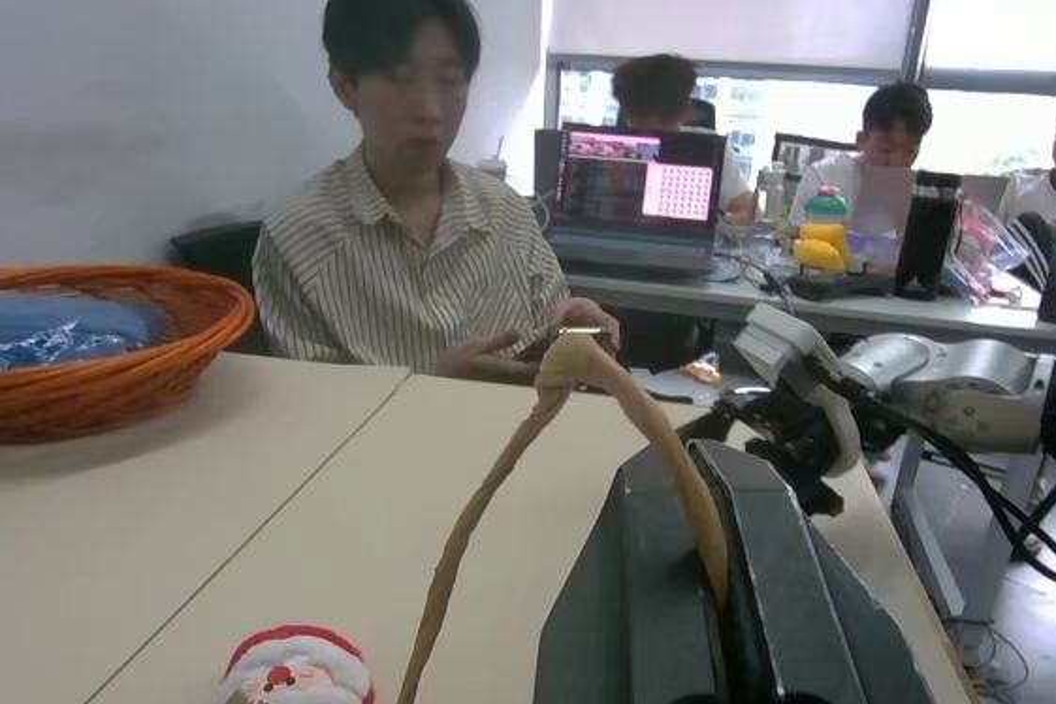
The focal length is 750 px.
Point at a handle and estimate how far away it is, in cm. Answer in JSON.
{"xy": [554, 383], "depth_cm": 9.6}
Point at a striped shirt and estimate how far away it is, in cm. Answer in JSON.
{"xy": [349, 292], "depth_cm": 89.8}
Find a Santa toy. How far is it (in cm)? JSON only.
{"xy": [304, 671], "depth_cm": 33.0}
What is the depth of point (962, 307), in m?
1.21
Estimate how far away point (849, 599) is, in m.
0.07
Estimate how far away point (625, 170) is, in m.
1.34
